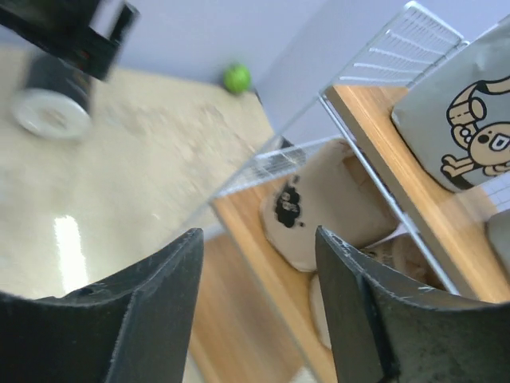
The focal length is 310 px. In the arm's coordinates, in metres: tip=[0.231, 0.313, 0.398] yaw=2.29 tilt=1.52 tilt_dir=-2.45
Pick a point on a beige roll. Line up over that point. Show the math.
Beige roll: at (331, 193)
Where the gripper would land: (90, 353)
Error right in the picture: about 0.110 m
Error up in the picture: about 0.098 m
Picture right, in the arm's axes = (cos(yaw), sin(yaw)) = (cos(2.29), sin(2.29)) = (-0.659, 0.752)
Picture up, in the arm's axes = (-sin(yaw), cos(yaw)) = (-0.752, -0.659)
Move = error right * picture right + error up * picture up = 0.110 * (-0.659, 0.752) + 0.098 * (-0.752, -0.659) = (-0.146, 0.018) m
Goal = tip + move = (0.231, 0.313) + (-0.146, 0.018) = (0.085, 0.331) m
Distance to move = sqrt((-0.146)^2 + 0.018^2) = 0.147 m
Lined up to begin with (within 0.02 m)? 0.147 >= 0.02, so no
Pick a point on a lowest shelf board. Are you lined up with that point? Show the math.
Lowest shelf board: at (285, 285)
Where the gripper would land: (90, 353)
Error right in the picture: about 0.130 m
Error up in the picture: about 0.045 m
Picture right, in the arm's axes = (cos(yaw), sin(yaw)) = (cos(2.29), sin(2.29)) = (-0.659, 0.752)
Picture up, in the arm's axes = (-sin(yaw), cos(yaw)) = (-0.752, -0.659)
Move = error right * picture right + error up * picture up = 0.130 * (-0.659, 0.752) + 0.045 * (-0.752, -0.659) = (-0.120, 0.068) m
Goal = tip + move = (0.231, 0.313) + (-0.120, 0.068) = (0.111, 0.381) m
Distance to move = sqrt((-0.120)^2 + 0.068^2) = 0.138 m
Lined up (within 0.02 m)? 0.138 >= 0.02, so no
